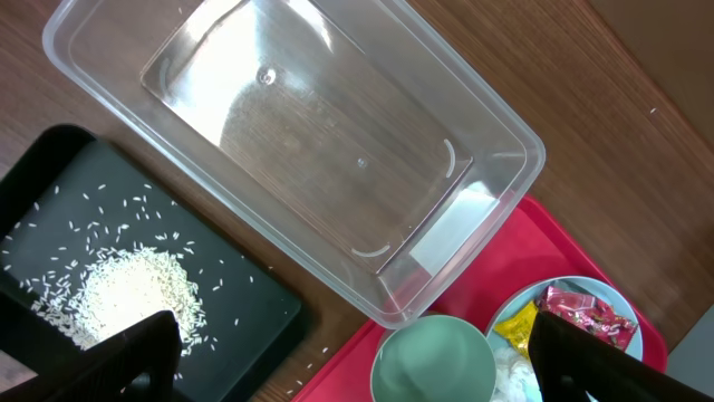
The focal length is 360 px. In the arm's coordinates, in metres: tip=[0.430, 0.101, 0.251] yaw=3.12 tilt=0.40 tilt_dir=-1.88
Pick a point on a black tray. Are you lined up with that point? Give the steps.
Black tray: pixel (70, 162)
Going straight down, the gripper lands at: (323, 216)
Error right in the image ≈ -0.229 m
Error up in the image ≈ 0.049 m
Image right, in the arm's axes = (cos(yaw), sin(yaw)) = (cos(3.12), sin(3.12)) = (-1.000, 0.022)
Image up, in the arm's axes = (-sin(yaw), cos(yaw)) = (-0.022, -1.000)
Move = error right × image right + error up × image up = -0.229 × (-1.000, 0.022) + 0.049 × (-0.022, -1.000) = (0.228, -0.054) m
Goal = tip + move = (0.430, 0.101) + (0.228, -0.054) = (0.658, 0.047) m
Length of the move = √(0.228² + (-0.054)²) = 0.234 m
Lined up (within 0.02 m)? 0.234 ≥ 0.02, so no
